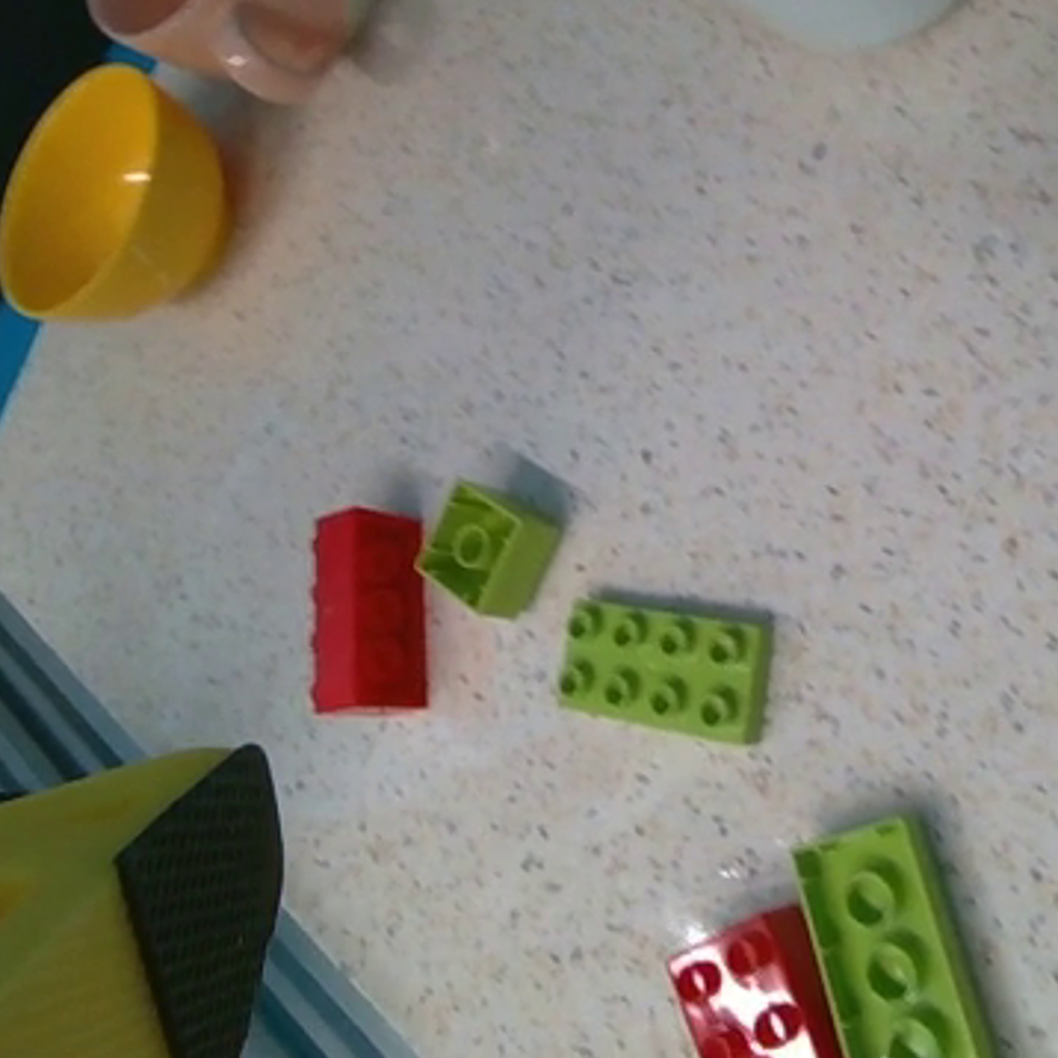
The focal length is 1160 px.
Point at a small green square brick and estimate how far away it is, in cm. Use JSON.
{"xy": [486, 554], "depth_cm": 35.1}
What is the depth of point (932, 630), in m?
0.291
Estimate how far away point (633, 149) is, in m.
0.388
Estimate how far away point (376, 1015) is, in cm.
35.8
